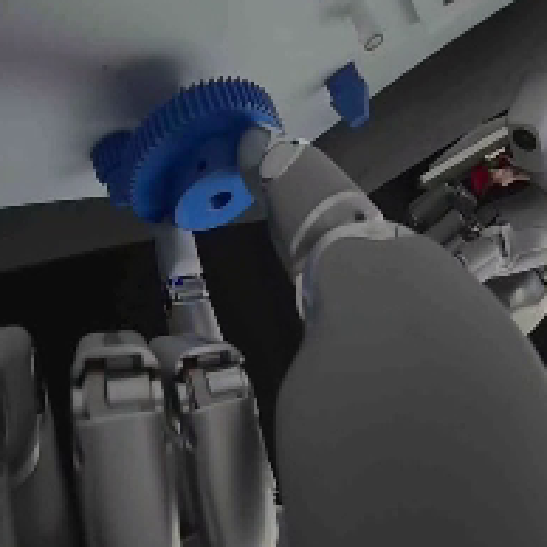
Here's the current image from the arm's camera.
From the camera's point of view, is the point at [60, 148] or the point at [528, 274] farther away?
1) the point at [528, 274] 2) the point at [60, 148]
1) the point at [528, 274]
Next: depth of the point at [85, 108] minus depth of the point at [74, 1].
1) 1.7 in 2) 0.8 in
1) 1.7 in
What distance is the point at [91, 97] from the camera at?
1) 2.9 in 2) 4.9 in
2) 4.9 in
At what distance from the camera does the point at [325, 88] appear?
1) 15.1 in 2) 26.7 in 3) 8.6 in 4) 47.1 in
3) 8.6 in
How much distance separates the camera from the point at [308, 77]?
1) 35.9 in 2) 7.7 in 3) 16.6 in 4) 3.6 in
2) 7.7 in
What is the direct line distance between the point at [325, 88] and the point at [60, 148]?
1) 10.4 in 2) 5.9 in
2) 5.9 in
